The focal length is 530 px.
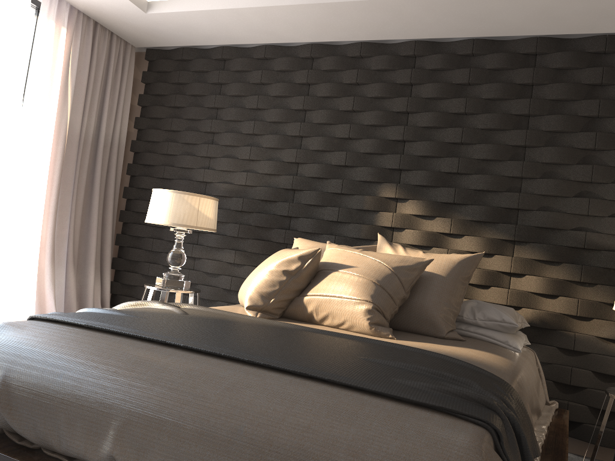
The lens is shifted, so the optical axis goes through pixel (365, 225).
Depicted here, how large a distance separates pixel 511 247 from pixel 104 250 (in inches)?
127

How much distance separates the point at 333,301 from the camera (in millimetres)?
2490

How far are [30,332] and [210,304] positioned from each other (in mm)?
2211

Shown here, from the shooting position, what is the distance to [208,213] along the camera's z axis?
3.49m

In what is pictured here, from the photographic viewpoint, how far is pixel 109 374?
5.17 feet

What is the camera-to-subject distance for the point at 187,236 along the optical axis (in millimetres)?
4169

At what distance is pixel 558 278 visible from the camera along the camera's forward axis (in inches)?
124

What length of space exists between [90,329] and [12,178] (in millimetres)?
2257

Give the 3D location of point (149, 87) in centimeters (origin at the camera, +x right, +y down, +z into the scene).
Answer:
(-183, -116, 447)

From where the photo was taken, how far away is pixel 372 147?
3648 mm

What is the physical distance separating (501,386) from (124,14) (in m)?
3.68

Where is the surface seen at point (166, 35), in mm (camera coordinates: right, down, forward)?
(-1565, -1498, 4161)

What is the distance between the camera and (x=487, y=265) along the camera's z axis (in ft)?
10.9

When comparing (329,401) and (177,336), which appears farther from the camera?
(177,336)

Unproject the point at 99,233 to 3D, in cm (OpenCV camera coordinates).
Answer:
(-214, 7, 426)

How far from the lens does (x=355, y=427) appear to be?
52.5 inches

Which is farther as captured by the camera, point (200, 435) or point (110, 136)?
point (110, 136)

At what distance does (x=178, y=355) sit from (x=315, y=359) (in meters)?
0.43

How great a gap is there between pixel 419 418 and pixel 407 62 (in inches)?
110

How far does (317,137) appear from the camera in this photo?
382cm

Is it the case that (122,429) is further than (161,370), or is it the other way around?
(161,370)

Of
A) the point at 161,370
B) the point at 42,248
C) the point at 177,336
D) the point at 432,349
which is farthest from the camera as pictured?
the point at 42,248

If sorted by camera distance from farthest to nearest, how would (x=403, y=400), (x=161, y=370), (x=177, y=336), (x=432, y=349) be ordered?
(x=432, y=349) → (x=177, y=336) → (x=161, y=370) → (x=403, y=400)
